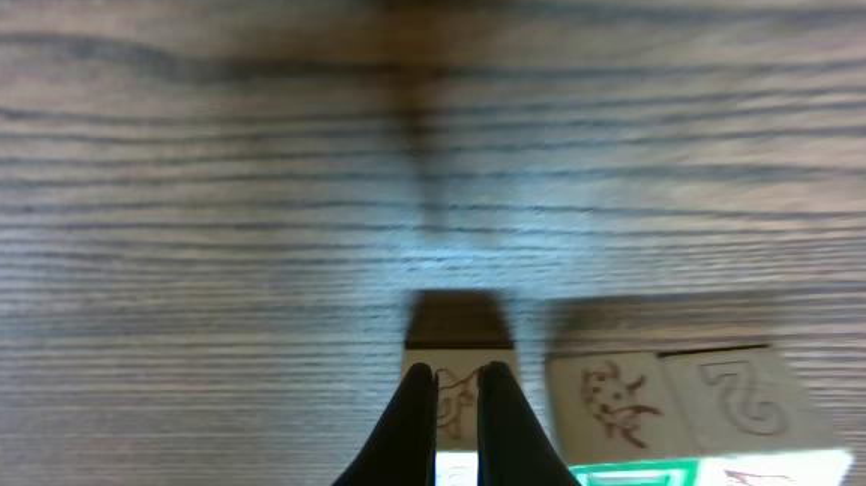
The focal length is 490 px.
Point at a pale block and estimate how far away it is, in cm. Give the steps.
Pixel: (620, 425)
Edge pixels: (553, 414), (674, 403)
Size in the image = √((674 - 553)² + (414 - 403)²) = 121 px
True size ≈ 2.9 cm
Depth = focal length × true size / size in the image = 490 × 2.9 / 121 = 11.7 cm
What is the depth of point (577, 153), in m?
0.098
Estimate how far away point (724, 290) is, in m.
0.117
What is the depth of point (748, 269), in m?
0.113
